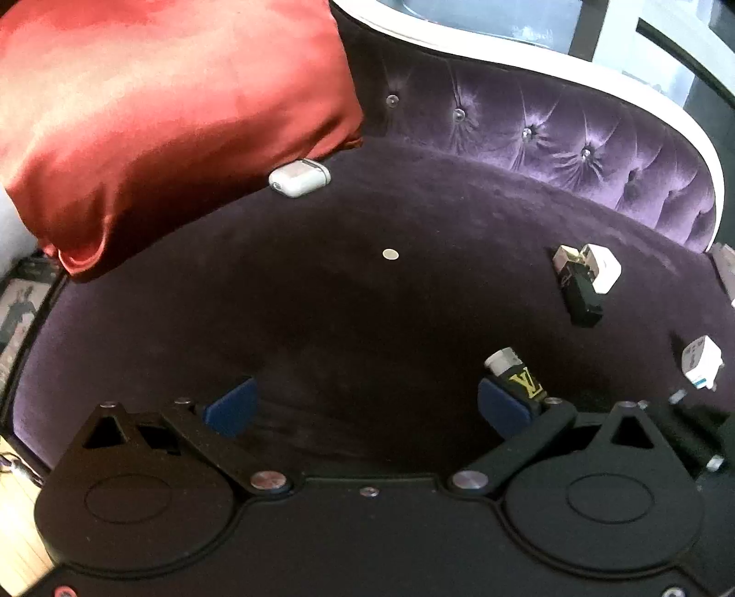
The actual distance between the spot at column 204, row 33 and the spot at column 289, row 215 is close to 6.9 inches.
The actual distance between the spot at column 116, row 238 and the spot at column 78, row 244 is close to 1.2 inches.
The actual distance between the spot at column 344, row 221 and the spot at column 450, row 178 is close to 6.1 inches.
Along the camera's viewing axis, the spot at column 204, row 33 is 7.2 inches out.
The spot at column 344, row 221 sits 10.8 inches from the camera.
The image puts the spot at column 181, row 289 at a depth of 8.0 inches.
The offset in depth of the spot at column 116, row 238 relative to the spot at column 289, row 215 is -3.2 inches.
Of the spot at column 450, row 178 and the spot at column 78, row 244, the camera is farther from the spot at column 450, row 178.
